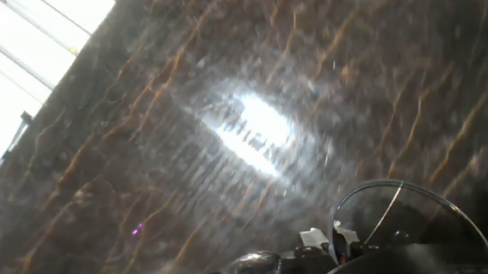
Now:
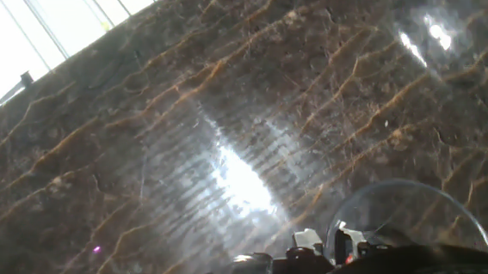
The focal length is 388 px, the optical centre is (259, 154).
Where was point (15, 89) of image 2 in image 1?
[20, 128]
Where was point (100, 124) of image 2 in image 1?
[97, 138]
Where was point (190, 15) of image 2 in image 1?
[140, 18]
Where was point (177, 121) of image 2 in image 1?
[159, 116]
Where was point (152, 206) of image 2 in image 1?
[161, 192]
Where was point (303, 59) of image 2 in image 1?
[248, 28]
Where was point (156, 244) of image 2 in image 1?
[172, 222]
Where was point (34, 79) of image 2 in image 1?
[33, 115]
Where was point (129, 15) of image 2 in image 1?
[90, 34]
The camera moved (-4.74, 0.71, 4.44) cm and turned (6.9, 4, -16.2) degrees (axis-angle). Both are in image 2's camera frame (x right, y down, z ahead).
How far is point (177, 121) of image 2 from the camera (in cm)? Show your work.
In image 1: (159, 116)
Lens distortion: small
Without the rotation = (159, 116) rotated by (-6.9, -4, 16.2) degrees = (139, 131)
Parallax in x = 139 - 177 = -38 px
Pixels from centre = 139 - 259 = -120 px
Depth = (focal length · move right - pixels from centre · move ahead) / parallax = (388 · (-4.74) - (-120) · 4.44) / (-38) = (-1839.12 - (-532.8)) / (-38) = -1306.32 / (-38) = 34.4 cm
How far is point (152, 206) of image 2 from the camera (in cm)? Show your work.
In image 1: (161, 192)
Lens distortion: small
Without the rotation = (161, 192) rotated by (-6.9, -4, 16.2) degrees = (116, 207)
Parallax in x = 116 - 152 = -36 px
Pixels from centre = 116 - 259 = -143 px
Depth = (focal length · move right - pixels from centre · move ahead) / parallax = (388 · (-4.74) - (-143) · 4.44) / (-36) = (-1839.12 - (-634.92)) / (-36) = -1204.2 / (-36) = 33.5 cm
